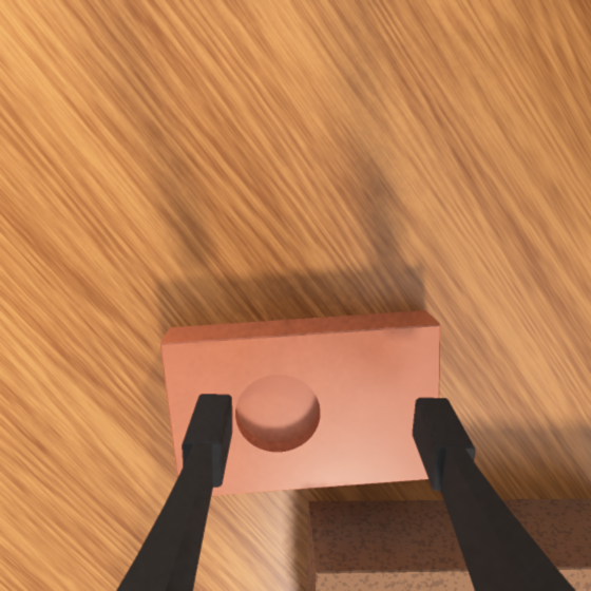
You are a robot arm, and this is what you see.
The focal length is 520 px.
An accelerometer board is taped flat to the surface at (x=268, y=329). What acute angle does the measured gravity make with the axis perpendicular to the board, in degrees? 90
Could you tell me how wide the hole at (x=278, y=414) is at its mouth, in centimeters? 2.9
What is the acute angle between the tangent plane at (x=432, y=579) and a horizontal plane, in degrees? 0
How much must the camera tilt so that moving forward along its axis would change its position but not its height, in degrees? 75
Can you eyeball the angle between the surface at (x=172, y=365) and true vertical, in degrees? 90
